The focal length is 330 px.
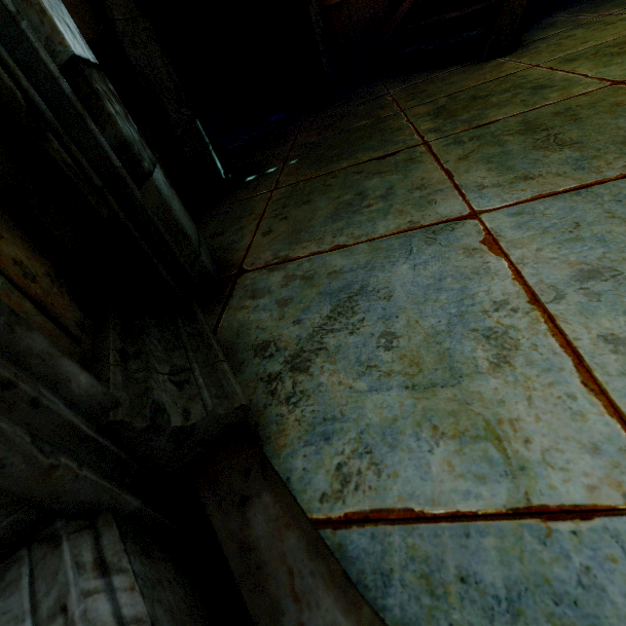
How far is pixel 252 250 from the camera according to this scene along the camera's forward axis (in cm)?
182

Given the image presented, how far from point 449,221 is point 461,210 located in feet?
0.32

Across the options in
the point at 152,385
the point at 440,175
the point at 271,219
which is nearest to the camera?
the point at 152,385

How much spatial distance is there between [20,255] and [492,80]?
359 centimetres

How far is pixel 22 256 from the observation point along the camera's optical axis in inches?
35.5

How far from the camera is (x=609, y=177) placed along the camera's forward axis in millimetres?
1264

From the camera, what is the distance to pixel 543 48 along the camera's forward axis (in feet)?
10.2

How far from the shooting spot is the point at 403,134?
2.51 meters

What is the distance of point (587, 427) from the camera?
0.67 metres

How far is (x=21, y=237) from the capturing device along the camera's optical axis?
3.16 ft

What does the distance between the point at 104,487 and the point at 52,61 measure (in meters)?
1.20

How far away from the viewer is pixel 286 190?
94.2 inches

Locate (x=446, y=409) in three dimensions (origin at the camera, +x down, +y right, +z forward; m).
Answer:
(0.23, 0.32, 0.79)

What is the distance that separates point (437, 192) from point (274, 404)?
1310 mm

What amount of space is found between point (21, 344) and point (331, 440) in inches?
26.1

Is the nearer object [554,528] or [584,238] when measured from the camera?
[554,528]

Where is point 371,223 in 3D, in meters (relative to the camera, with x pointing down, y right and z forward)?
(-0.44, 0.29, 1.60)

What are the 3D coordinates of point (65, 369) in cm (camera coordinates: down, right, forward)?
(11, -48, 64)

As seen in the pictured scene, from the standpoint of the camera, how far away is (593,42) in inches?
107

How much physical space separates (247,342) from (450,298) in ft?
2.39

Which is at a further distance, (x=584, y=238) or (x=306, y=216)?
(x=306, y=216)

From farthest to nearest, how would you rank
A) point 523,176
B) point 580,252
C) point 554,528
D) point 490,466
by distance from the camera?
point 523,176, point 580,252, point 490,466, point 554,528

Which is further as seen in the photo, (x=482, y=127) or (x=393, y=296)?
(x=482, y=127)
